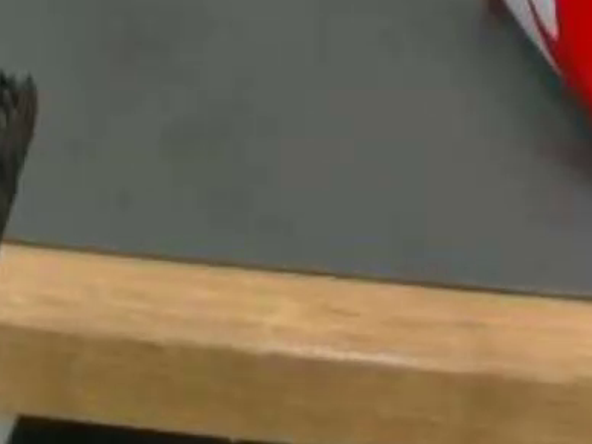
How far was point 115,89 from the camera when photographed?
0.319m

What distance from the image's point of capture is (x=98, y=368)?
19.9cm

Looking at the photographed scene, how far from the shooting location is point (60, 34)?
1.205ft

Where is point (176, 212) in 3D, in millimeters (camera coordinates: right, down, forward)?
(-39, -3, 240)

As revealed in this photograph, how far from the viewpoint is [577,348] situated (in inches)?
7.98

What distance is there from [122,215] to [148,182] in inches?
0.78

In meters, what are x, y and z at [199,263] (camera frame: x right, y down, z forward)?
(-0.028, 0.009, 0.220)

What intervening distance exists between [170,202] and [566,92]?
202 mm

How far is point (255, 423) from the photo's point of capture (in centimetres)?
20.1

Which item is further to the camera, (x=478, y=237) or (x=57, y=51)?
(x=57, y=51)

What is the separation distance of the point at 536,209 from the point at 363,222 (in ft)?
0.202

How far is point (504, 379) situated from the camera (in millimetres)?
194

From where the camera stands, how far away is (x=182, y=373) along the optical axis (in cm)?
19.7

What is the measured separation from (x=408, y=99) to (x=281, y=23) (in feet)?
0.348

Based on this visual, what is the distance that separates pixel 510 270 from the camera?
0.742 feet

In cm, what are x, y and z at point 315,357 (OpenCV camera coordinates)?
(0.5, 2.6, 19.4)

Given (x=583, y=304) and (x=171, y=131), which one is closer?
(x=583, y=304)

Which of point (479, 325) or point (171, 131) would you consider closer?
point (479, 325)

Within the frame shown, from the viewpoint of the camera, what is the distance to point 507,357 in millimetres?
197

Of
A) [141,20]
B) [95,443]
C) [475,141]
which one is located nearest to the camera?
[475,141]

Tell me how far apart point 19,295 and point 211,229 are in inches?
2.32

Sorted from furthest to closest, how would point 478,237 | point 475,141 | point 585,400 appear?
1. point 475,141
2. point 478,237
3. point 585,400

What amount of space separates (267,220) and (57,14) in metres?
0.212
